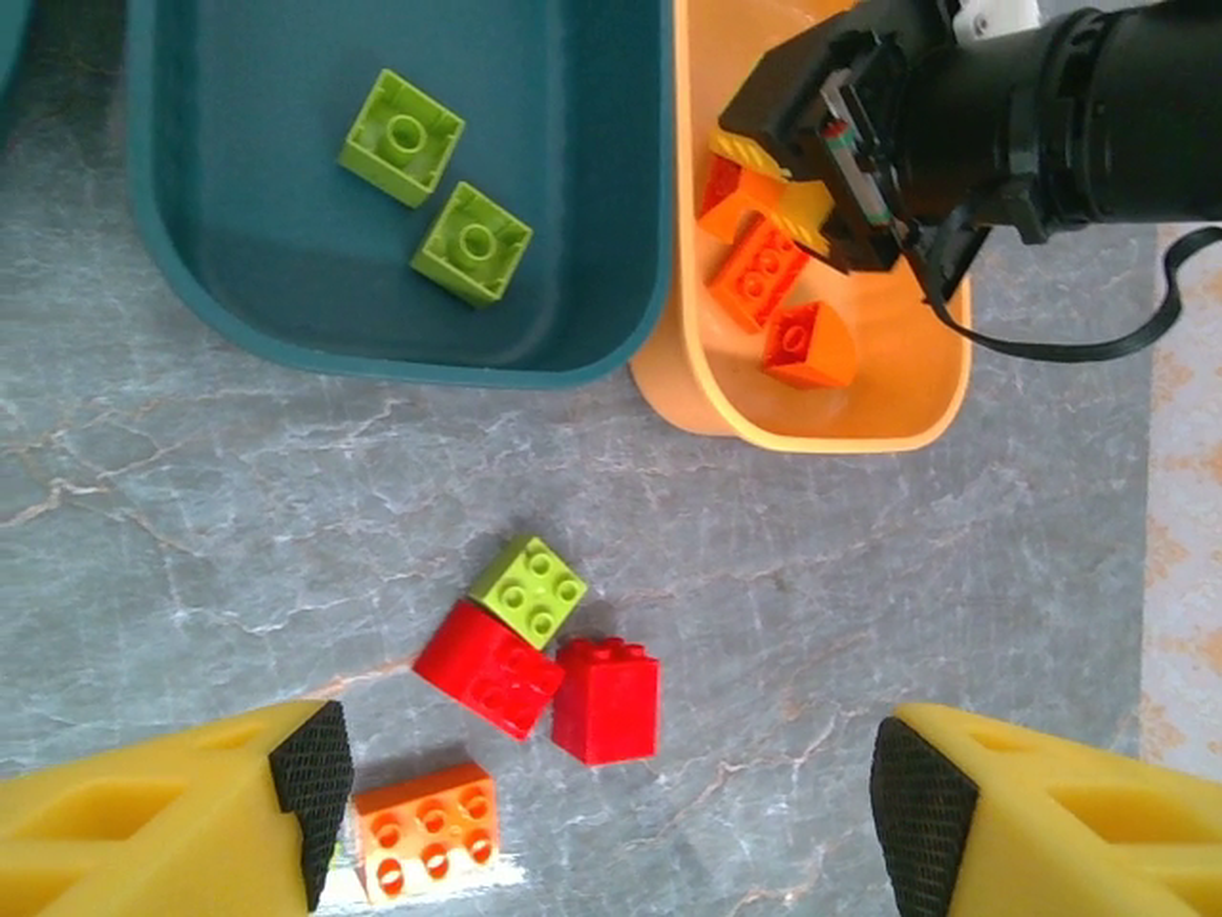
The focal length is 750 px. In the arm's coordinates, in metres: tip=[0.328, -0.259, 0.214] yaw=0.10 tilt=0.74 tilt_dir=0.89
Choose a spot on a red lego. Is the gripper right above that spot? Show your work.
Red lego: pixel (472, 660)
Where the gripper would land: (311, 584)
Gap right in the picture ≈ 0.053 m
Gap up in the picture ≈ -0.029 m
Picture right, in the arm's axes = (cos(yaw), sin(yaw)) = (cos(0.10), sin(0.10)) = (0.995, 0.100)
Picture up, in the arm's axes = (-sin(yaw), cos(yaw)) = (-0.100, 0.995)
Move = gap right × picture right + gap up × picture up = 0.053 × (0.995, 0.100) + (-0.029) × (-0.100, 0.995) = (0.056, -0.024) m
New position = tip + move = (0.328, -0.259) + (0.056, -0.024) = (0.384, -0.283) m
Length of the move = √(0.056² + (-0.024)²) = 0.061 m
Lined up (within 0.02 m)? 0.061 ≥ 0.02, so no
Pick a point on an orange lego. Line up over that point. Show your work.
Orange lego: pixel (426, 830)
Where the gripper would land: (311, 584)
Gap right in the picture ≈ 0.035 m
Gap up in the picture ≈ -0.085 m
Picture right, in the arm's axes = (cos(yaw), sin(yaw)) = (cos(0.10), sin(0.10)) = (0.995, 0.100)
Picture up, in the arm's axes = (-sin(yaw), cos(yaw)) = (-0.100, 0.995)
Move = gap right × picture right + gap up × picture up = 0.035 × (0.995, 0.100) + (-0.085) × (-0.100, 0.995) = (0.043, -0.081) m
New position = tip + move = (0.328, -0.259) + (0.043, -0.081) = (0.371, -0.340) m
Length of the move = √(0.043² + (-0.081)²) = 0.092 m
Lined up before the move (within 0.02 m)? 0.092 ≥ 0.02, so no
